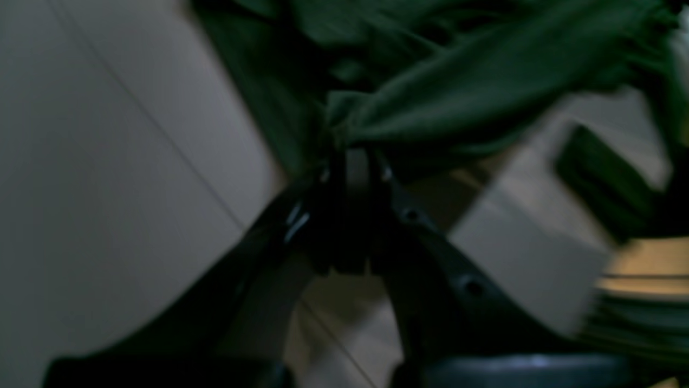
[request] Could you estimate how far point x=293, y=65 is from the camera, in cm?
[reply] Around 20.9 centimeters.
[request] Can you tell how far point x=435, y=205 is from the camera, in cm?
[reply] Around 22.7 centimeters.
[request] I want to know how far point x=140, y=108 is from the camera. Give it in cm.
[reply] Around 19.5 centimeters.
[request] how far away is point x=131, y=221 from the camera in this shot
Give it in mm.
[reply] Around 184 millimeters.
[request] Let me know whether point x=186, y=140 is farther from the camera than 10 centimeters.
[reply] Yep.
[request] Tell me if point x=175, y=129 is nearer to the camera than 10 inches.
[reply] Yep.
